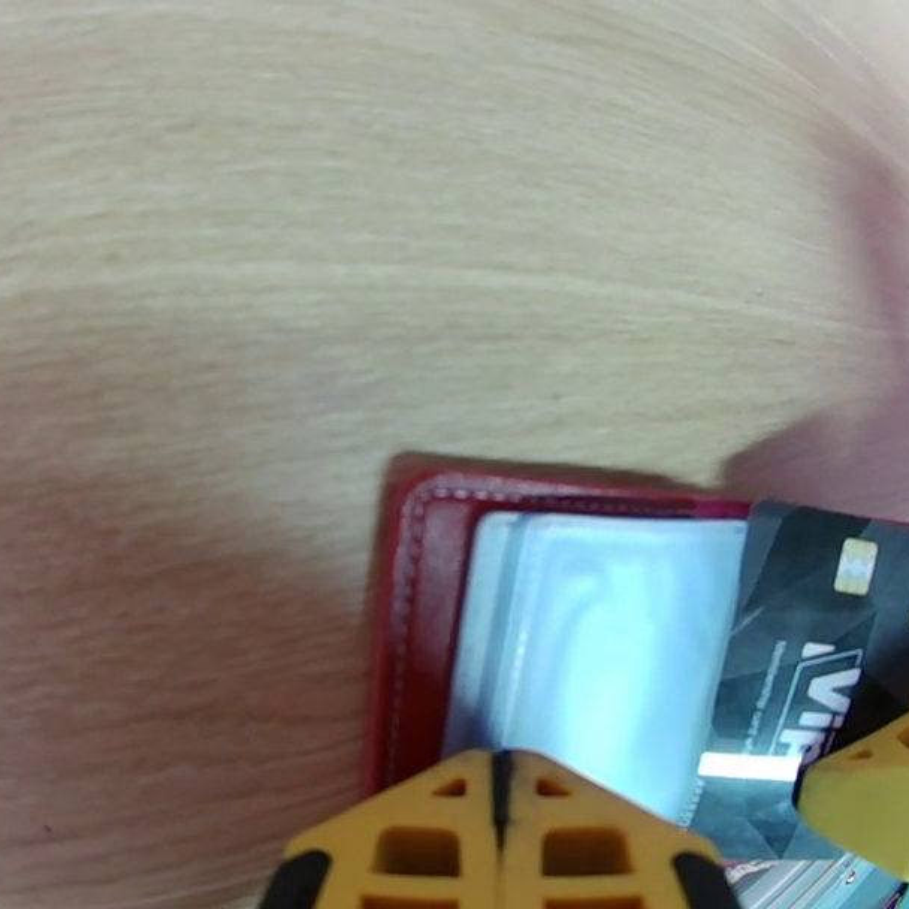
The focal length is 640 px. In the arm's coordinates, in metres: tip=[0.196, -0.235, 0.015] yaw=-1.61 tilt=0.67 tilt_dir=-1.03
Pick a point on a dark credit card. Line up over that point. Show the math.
Dark credit card: at (830, 627)
Going straight down, the gripper lands at: (467, 747)
Offset right in the picture ≈ 0.071 m
Offset up in the picture ≈ 0.013 m
Picture right, in the arm's axes = (cos(yaw), sin(yaw)) = (cos(-1.61), sin(-1.61)) = (-0.039, -0.999)
Picture up, in the arm's axes = (-sin(yaw), cos(yaw)) = (0.999, -0.039)
Move = offset right × picture right + offset up × picture up = 0.071 × (-0.039, -0.999) + 0.013 × (0.999, -0.039) = (0.010, -0.071) m
Goal = tip + move = (0.196, -0.235) + (0.010, -0.071) = (0.206, -0.306) m
Distance to move = √(0.010² + (-0.071)²) = 0.072 m
Already lined up (within 0.02 m)? 0.072 ≥ 0.02, so no
